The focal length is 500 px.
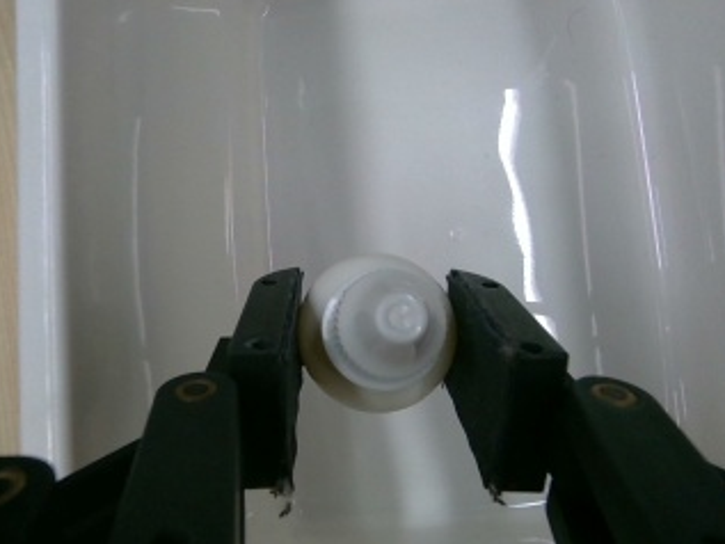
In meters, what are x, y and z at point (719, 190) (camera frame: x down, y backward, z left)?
(-0.031, -0.201, -0.136)

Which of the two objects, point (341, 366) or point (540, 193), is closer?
point (341, 366)

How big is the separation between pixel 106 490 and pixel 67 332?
6.55 inches

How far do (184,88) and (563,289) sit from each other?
178mm

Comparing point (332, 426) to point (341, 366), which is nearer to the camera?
point (341, 366)

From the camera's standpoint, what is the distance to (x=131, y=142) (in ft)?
0.676

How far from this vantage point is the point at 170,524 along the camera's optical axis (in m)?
0.047

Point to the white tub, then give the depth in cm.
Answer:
(161,136), 20.7 cm

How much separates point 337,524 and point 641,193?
0.176 metres

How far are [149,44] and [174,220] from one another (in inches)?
3.18

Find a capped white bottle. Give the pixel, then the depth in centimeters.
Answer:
[380,332], 8.7 centimeters

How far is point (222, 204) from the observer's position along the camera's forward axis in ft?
0.673

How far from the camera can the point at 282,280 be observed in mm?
102

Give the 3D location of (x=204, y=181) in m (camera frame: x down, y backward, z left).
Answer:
(-0.038, -0.206, 0.067)

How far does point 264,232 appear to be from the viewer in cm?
20.5

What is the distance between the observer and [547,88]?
20.6 cm

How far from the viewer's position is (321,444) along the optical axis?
0.641 ft

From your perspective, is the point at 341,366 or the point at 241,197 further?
the point at 241,197

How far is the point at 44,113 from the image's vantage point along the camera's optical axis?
207 mm
